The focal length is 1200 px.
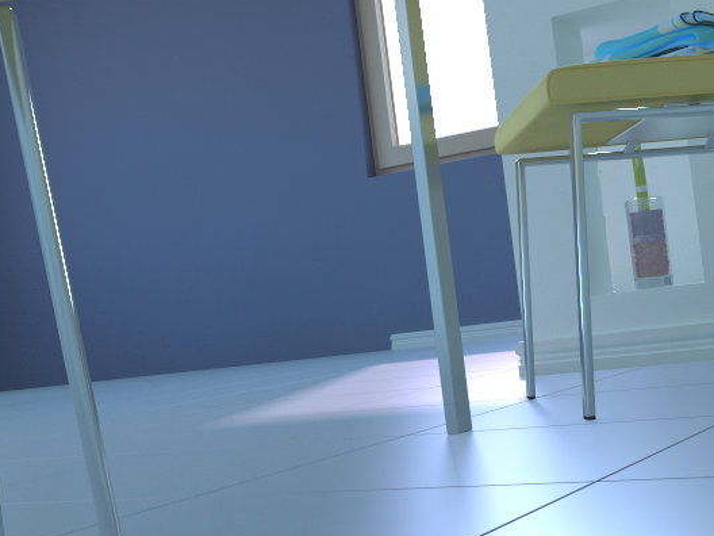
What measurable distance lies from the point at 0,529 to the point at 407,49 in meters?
0.72

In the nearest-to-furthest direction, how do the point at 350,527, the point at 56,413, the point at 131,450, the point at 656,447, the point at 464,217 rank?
the point at 350,527, the point at 656,447, the point at 131,450, the point at 56,413, the point at 464,217

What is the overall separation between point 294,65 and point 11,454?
3.49m

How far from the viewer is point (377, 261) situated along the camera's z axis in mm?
4948

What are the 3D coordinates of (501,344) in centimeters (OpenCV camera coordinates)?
(48, 25, 394)

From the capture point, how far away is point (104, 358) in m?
5.85

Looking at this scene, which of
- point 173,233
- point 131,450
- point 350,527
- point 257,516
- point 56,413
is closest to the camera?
point 350,527

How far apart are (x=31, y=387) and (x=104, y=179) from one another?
3.79ft

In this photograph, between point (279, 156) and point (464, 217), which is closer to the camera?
point (464, 217)

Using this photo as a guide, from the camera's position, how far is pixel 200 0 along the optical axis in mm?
5435

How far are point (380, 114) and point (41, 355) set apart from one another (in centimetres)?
227

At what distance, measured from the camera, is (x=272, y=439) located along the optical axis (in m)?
1.54

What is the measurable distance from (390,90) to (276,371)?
147cm

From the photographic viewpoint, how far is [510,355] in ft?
10.0

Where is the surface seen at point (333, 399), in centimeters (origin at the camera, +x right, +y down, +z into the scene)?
(-4, 24, 217)

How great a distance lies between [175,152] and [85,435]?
4.98 m

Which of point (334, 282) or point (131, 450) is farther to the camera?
point (334, 282)

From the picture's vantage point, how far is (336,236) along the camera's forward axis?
506 centimetres

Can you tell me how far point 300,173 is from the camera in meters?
5.16

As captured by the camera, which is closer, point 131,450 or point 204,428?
point 131,450

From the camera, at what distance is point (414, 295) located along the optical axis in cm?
485

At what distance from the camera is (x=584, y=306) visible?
1.26 meters

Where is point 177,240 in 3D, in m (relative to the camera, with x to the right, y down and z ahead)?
(-0.81, -0.13, 5.56)
